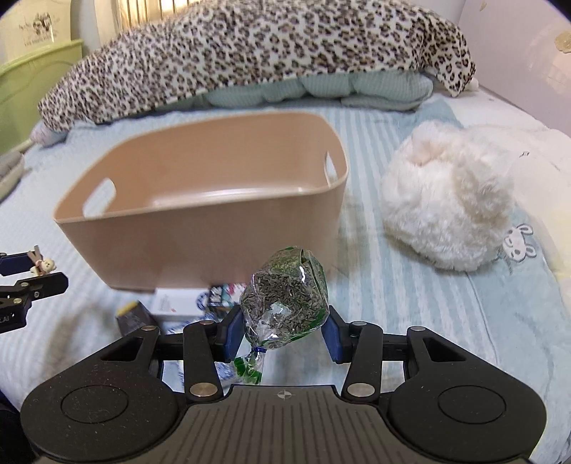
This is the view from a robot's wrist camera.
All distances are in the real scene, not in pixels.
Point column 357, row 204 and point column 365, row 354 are 29.7 cm apart.
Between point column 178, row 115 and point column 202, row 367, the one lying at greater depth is point column 178, row 115.
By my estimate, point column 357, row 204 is 34.6 cm from the camera.
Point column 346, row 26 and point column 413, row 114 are 30.0 cm apart.
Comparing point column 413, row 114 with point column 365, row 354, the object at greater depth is point column 413, row 114.
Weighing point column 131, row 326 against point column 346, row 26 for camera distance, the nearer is point column 131, row 326.
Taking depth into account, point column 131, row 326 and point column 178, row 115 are 67.5 cm apart.
